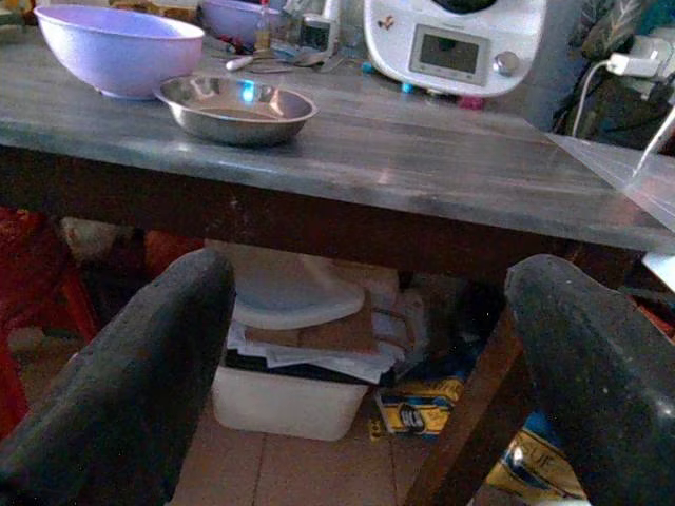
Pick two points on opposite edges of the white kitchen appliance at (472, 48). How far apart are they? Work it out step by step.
True size: about 26.7 cm
Opposite edges: (368, 48), (536, 48)
Size in the image = 536 - 368 = 168 px
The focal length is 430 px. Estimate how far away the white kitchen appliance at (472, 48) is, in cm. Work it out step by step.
Depth = focal length * true size / size in the image = 430 * 26.7 / 168 = 68.3 cm
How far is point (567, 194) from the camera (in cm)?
41.5
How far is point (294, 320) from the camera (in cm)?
76.7
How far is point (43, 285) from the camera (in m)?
0.604
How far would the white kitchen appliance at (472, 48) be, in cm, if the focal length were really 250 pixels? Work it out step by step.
Depth = focal length * true size / size in the image = 250 * 26.7 / 168 = 39.7 cm
